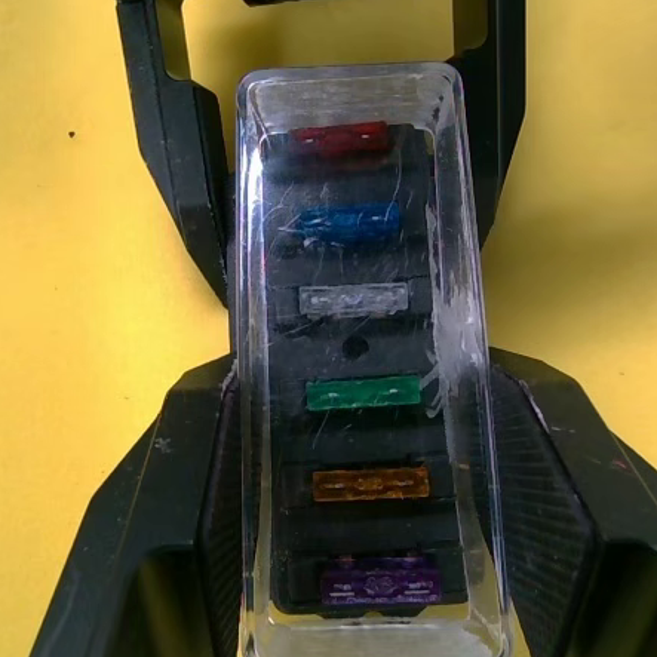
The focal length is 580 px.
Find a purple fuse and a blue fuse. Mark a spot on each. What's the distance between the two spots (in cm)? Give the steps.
Purple fuse: at (387, 579), depth: about 8.5 cm
Blue fuse: at (335, 223), depth: about 9.6 cm
Difference across the image: about 5.5 cm
Depth difference = 9.6 - 8.5 = 1.1 cm
Distance = sqrt(difference across the image^2 + depth difference^2) = sqrt(5.5^2 + 1.1^2) = 5.6 cm
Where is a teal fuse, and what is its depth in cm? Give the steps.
Location: (395, 389)
Edge pixels: (306, 397), (419, 389)
Size in pixels = sqrt((419 - 306)^2 + (397 - 389)^2) = 113 px
Actual size: about 1.8 cm
Depth = focal length * actual size / size in pixels = 580 * 1.8 / 113 = 9.2 cm
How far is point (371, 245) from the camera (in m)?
0.098
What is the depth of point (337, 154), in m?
0.100
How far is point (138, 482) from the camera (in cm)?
6.5
